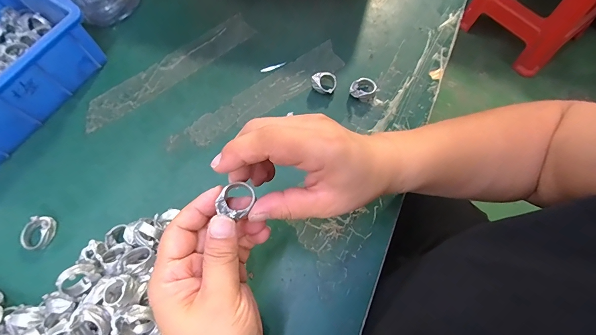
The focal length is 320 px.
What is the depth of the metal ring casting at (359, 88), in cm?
36.2
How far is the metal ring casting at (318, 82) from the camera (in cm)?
36.3
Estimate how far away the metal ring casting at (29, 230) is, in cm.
31.1
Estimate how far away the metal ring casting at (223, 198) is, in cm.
21.0
